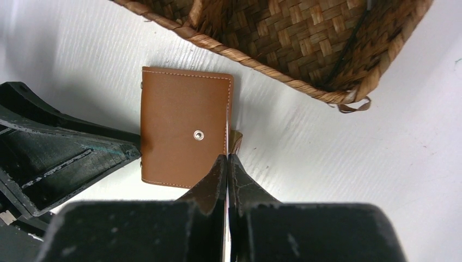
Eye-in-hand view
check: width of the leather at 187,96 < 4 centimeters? No
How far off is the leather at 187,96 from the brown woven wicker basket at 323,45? About 11 centimeters
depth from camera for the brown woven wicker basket About 18 centimeters
